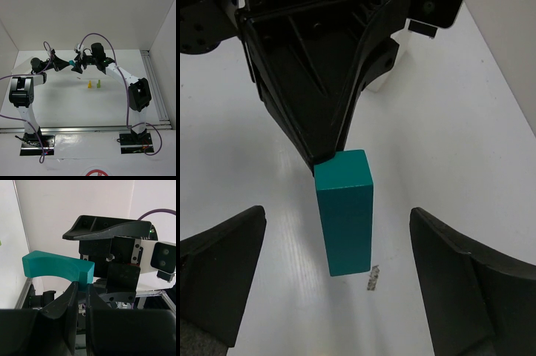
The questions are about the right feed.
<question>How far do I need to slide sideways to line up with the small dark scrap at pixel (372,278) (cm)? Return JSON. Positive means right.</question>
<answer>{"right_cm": 3.6}</answer>
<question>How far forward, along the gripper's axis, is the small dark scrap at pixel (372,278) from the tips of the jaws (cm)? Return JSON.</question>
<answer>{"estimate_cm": 5.2}</answer>
